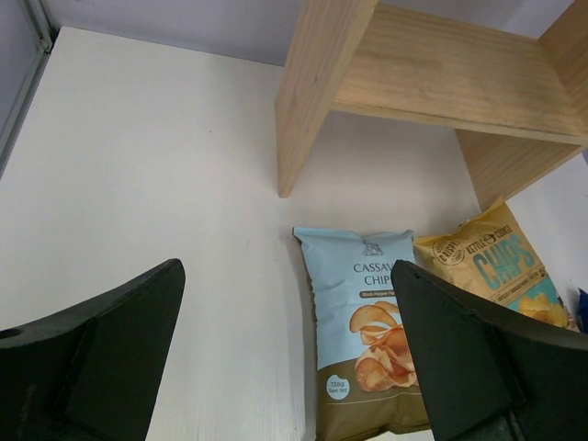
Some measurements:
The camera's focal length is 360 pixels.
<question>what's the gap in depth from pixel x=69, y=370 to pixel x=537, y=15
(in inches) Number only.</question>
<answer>21.5</answer>
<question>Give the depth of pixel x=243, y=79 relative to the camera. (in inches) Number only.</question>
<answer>26.0</answer>
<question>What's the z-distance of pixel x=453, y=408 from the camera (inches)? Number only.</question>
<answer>3.8</answer>
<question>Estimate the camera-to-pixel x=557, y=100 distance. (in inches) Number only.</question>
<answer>19.5</answer>
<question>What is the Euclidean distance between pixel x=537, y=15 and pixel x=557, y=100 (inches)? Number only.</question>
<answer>9.3</answer>
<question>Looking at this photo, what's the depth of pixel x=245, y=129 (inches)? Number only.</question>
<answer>24.1</answer>
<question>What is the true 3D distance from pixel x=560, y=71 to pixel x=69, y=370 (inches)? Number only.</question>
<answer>26.6</answer>
